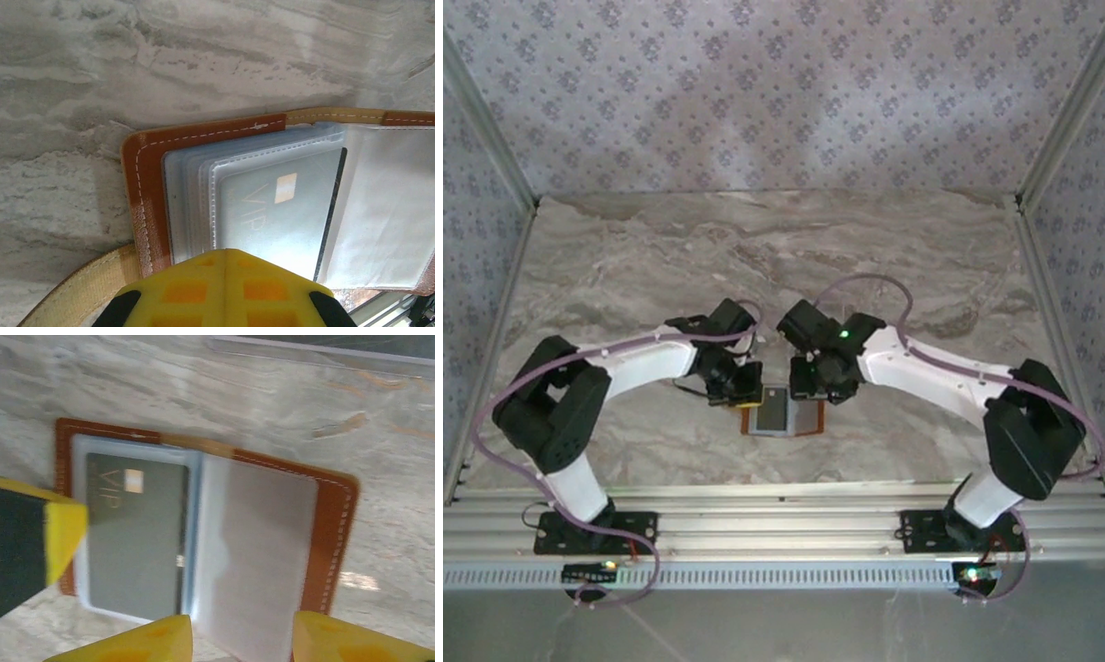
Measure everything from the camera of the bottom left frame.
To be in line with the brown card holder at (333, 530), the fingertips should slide 4.2 cm to the right.
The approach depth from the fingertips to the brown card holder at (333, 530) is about 5.7 cm.
